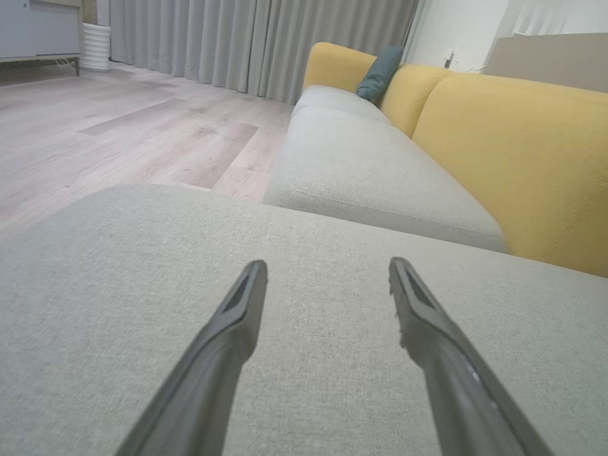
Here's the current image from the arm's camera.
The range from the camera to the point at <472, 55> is 5.9 ft.
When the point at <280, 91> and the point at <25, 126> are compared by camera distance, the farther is the point at <280, 91>.
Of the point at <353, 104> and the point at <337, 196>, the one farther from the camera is the point at <353, 104>.
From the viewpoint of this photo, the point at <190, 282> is 0.9 ft away.
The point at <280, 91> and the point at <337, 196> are 11.1 ft apart.
